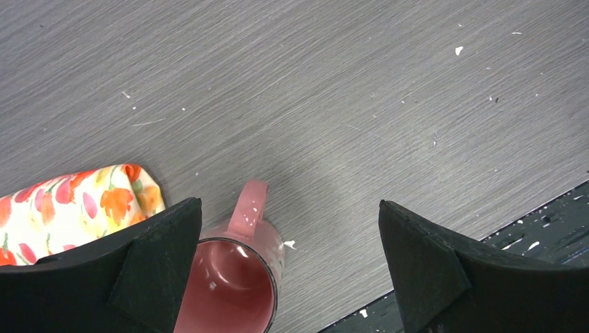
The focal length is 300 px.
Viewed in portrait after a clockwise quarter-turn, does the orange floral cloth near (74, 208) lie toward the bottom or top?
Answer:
Top.
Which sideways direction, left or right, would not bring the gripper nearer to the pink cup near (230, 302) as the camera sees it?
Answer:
Right.
